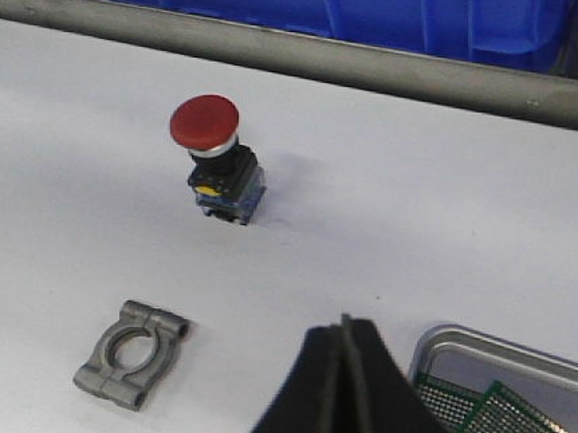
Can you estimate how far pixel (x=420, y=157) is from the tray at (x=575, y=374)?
Roughly 16.2cm
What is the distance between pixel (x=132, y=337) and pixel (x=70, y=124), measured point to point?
Roughly 19.1cm
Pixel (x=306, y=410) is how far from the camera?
Roughly 8.5cm
